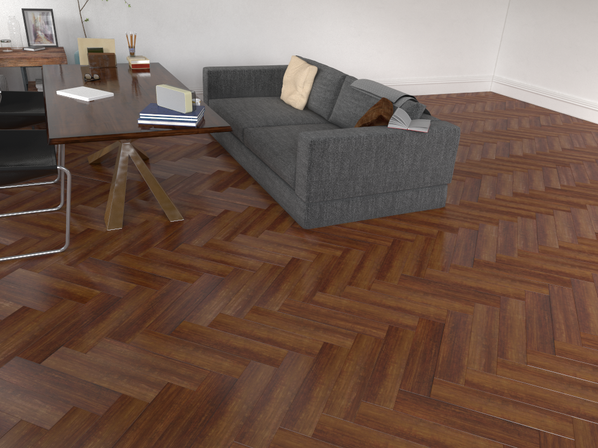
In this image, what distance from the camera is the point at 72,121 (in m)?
3.05

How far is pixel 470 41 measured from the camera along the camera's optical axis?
7769 mm

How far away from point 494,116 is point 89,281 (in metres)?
5.74

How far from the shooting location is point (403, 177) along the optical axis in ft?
12.4

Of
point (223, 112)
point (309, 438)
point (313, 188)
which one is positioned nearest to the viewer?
point (309, 438)

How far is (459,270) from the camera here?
10.5 feet

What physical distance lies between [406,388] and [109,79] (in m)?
3.31

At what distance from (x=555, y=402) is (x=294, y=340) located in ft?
3.91

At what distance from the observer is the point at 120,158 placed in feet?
12.6

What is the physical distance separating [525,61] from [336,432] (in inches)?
286

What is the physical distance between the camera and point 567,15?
6931 mm

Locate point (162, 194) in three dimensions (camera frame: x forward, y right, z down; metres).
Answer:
(3.74, -0.99, -0.29)

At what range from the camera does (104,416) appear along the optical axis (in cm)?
206

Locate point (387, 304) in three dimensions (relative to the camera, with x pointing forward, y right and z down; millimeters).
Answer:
(2852, 487, 380)

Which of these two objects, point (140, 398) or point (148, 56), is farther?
point (148, 56)

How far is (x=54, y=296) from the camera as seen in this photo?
276 centimetres

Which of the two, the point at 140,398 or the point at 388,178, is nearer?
the point at 140,398

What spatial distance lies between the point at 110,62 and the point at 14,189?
1.41 metres

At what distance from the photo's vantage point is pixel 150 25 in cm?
587

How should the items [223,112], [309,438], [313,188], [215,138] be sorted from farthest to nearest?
[215,138] > [223,112] > [313,188] > [309,438]

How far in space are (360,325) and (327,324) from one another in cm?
17

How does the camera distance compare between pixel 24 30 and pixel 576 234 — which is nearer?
pixel 576 234

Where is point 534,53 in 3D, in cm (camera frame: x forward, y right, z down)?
(748, 341, -263)
